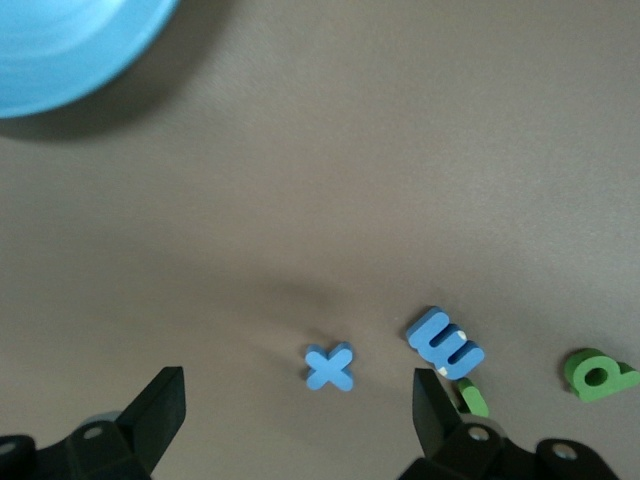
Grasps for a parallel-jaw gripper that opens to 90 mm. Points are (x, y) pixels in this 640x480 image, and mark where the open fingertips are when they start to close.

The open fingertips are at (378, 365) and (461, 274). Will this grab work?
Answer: No

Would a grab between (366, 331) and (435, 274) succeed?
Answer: No

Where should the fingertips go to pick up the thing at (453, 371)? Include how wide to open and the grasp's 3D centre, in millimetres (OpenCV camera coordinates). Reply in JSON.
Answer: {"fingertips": [[411, 371], [475, 313]], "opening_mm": 46, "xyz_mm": [63, 52, 202]}

